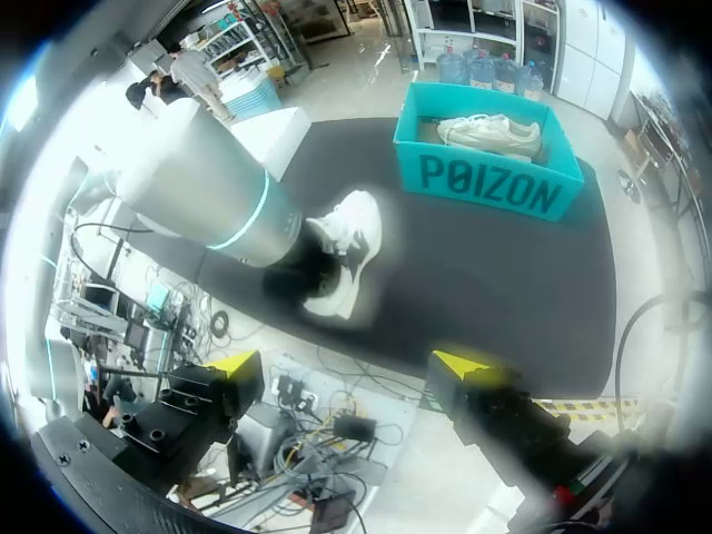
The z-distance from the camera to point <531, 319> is 35.5cm.
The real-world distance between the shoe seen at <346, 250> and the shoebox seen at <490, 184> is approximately 32.8cm.
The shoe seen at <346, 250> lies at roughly 43.4cm from the camera.
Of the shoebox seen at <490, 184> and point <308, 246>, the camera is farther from the shoebox seen at <490, 184>.
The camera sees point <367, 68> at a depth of 223.2cm.
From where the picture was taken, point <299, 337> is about 49.3cm away.
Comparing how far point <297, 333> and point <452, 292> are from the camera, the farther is point <297, 333>.
